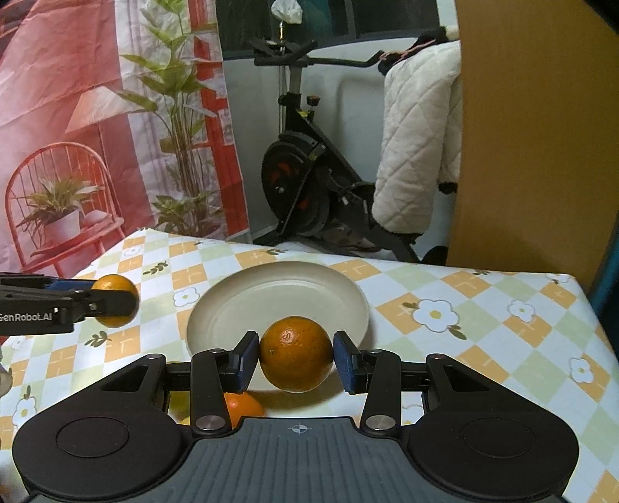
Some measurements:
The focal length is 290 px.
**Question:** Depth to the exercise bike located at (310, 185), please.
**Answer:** Approx. 119 centimetres

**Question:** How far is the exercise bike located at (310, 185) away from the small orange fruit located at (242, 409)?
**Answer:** Approx. 110 centimetres

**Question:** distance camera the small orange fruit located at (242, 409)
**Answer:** Approx. 20 centimetres

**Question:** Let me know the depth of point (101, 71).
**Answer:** Approx. 59 centimetres

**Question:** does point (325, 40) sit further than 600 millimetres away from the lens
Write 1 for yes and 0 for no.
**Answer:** 1

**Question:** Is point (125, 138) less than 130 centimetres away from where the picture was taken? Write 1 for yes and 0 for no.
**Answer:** 1

